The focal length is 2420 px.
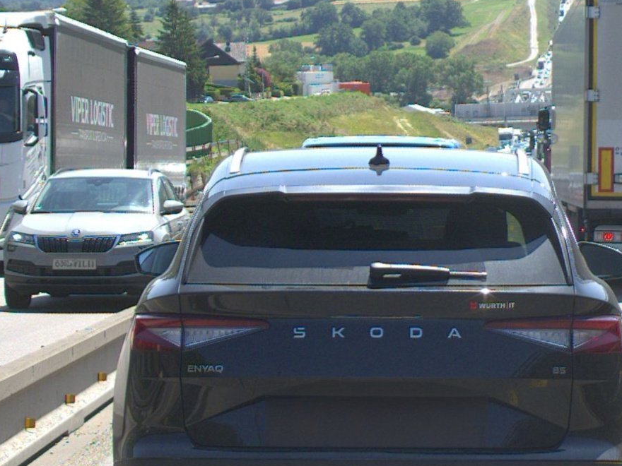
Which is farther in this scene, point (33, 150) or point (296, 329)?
point (33, 150)

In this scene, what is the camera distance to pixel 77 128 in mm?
37309

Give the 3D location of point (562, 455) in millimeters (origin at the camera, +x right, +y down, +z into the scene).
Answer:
(776, 684, 7457)

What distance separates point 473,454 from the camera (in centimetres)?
744

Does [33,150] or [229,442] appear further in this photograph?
[33,150]

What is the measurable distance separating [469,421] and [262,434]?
0.64 metres

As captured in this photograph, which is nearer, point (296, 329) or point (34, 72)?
point (296, 329)

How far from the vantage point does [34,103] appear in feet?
125

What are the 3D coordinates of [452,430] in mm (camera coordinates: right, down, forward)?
(435, 603, 7445)

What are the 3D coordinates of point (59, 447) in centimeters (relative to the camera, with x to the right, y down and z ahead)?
(-136, 115, 1314)

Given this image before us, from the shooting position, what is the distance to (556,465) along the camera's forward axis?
24.5 ft

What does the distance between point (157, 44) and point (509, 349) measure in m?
39.9

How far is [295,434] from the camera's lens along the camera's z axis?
7426 mm

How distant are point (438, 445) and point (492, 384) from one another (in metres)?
0.25

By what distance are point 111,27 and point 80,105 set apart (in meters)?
2.85

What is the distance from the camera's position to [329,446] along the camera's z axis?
7432 millimetres

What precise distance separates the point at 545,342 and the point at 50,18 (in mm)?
31456

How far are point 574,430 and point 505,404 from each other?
0.75 ft

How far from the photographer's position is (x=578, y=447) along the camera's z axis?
24.4 feet

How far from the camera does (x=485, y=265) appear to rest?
7.54 metres

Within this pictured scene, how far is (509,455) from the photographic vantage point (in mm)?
7464
